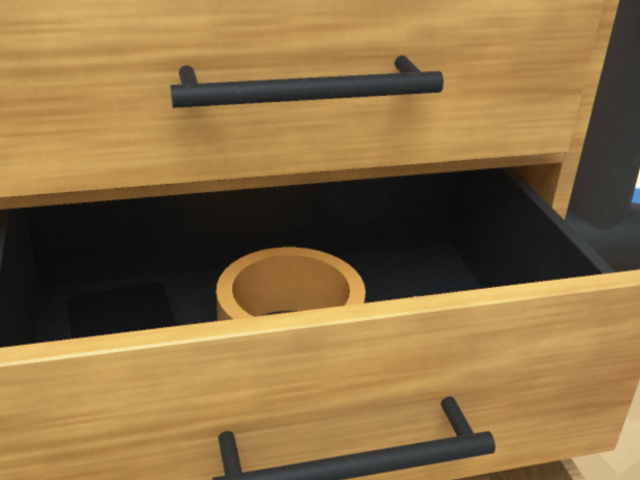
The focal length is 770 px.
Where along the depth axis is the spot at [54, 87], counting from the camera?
37.5 cm
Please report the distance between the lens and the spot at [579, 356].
40.4 cm
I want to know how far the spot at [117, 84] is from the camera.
38.2 cm
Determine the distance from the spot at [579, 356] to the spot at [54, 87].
30.0 cm
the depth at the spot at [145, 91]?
38.8 cm
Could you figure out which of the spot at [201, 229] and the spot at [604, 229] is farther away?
The spot at [604, 229]
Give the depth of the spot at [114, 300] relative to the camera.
54.2 cm
